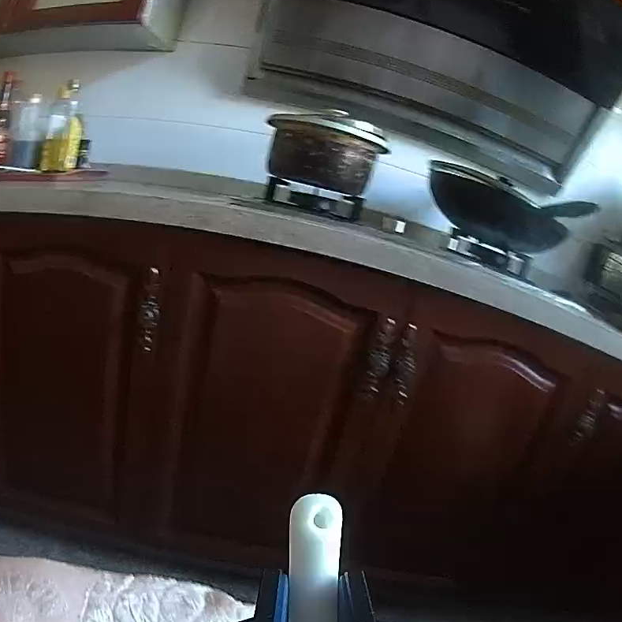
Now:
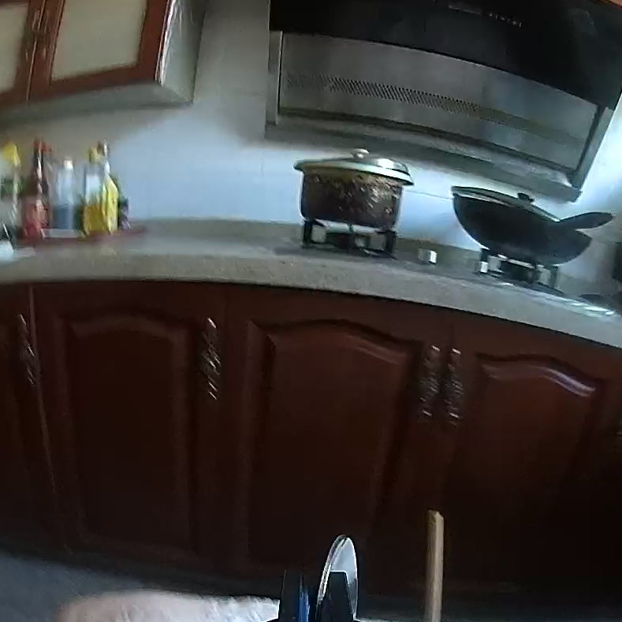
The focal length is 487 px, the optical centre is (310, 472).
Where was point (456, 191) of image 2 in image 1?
[434, 166]
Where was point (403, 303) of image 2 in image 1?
[362, 269]
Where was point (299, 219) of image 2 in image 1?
[264, 177]
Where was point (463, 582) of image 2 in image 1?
[395, 572]
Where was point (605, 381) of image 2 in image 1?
[567, 377]
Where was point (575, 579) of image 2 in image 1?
[514, 579]
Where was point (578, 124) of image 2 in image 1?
[571, 119]
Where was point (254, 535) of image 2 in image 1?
[179, 503]
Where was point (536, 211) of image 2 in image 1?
[516, 195]
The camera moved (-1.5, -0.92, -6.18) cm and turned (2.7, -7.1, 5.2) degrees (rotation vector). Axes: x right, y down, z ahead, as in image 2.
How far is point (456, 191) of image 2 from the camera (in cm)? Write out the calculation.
Match in image 1: (434, 166)
Lens distortion: too large to triangulate
Estimated depth ≈ 90.1 cm
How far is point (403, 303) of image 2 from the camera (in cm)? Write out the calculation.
Match in image 1: (362, 269)
Lens distortion: too large to triangulate
Estimated depth ≈ 77.6 cm
